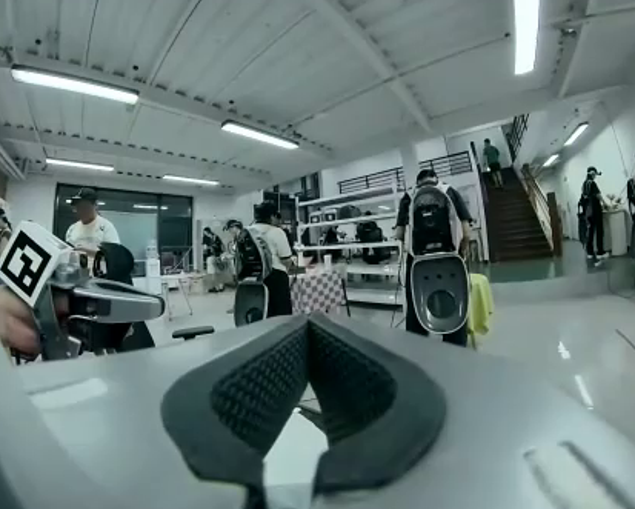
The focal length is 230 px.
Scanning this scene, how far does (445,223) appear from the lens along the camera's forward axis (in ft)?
4.327

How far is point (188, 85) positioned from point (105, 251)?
2.114m

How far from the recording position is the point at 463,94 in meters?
2.296

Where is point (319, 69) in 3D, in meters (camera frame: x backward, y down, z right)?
(-1.857, -1.846, 0.025)

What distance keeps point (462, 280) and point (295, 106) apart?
8.744ft

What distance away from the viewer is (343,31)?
3.960 ft

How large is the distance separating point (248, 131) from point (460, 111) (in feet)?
10.179

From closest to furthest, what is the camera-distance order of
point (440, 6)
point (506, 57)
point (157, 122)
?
point (440, 6) → point (506, 57) → point (157, 122)

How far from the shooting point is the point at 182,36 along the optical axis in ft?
3.872

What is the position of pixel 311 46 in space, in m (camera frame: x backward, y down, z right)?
(-1.527, -1.822, -0.046)

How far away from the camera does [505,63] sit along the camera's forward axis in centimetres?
158.4

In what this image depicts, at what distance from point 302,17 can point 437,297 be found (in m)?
2.226

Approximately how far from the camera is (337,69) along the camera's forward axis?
6.146 feet

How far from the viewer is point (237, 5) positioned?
1.003 meters

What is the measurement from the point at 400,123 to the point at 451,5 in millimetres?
2169

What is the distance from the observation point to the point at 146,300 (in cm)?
23.1

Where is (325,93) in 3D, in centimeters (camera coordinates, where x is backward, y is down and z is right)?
(-228.2, -188.2, 10.2)

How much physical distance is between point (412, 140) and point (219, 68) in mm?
2985

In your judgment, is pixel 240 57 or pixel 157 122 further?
pixel 157 122

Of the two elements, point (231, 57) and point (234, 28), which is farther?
point (231, 57)

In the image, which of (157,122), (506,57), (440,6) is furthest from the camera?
(157,122)

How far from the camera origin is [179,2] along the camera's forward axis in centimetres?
86.8
